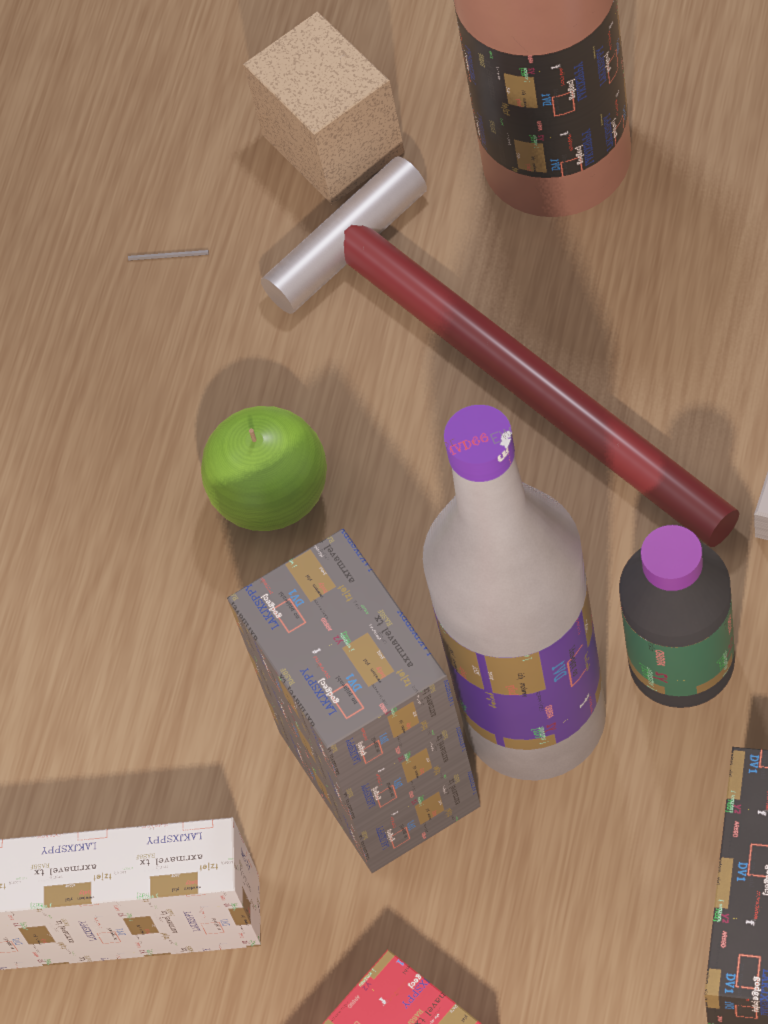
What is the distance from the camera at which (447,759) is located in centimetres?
149.5

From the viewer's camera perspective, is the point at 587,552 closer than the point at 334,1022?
No

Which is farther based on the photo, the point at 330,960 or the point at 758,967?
the point at 330,960

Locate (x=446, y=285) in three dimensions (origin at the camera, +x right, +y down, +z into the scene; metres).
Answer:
(0.036, -0.131, 1.719)

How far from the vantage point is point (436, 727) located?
145.9 centimetres

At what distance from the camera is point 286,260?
5.617 feet

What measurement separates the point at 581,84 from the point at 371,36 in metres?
0.223

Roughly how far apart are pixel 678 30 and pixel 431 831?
1.745ft

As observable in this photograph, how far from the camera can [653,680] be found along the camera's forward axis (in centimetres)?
155.5

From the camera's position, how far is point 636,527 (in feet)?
5.346

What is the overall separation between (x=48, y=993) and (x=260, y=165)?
521 mm

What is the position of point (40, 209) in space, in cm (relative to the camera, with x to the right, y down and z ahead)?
(-20.5, -18.1, 178.2)

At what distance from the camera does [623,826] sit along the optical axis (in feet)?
5.078

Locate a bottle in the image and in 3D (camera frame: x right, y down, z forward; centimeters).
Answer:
(513, 609), at (6.1, 4.6, 139.8)

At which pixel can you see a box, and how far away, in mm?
(324, 107), 1701 mm

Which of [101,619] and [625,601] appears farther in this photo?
[101,619]

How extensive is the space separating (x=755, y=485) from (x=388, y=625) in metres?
0.289

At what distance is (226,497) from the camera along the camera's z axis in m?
1.617

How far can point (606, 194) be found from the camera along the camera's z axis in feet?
5.677
